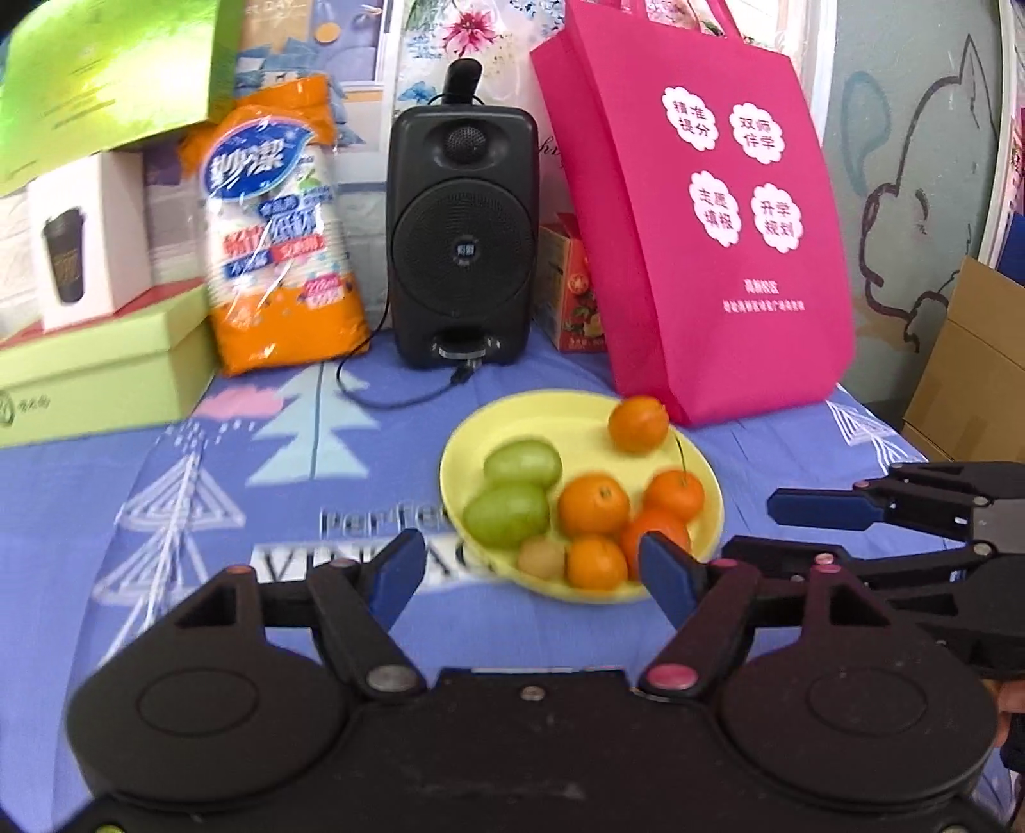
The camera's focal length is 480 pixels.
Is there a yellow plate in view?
Yes

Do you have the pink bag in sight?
Yes

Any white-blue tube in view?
No

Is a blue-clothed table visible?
Yes

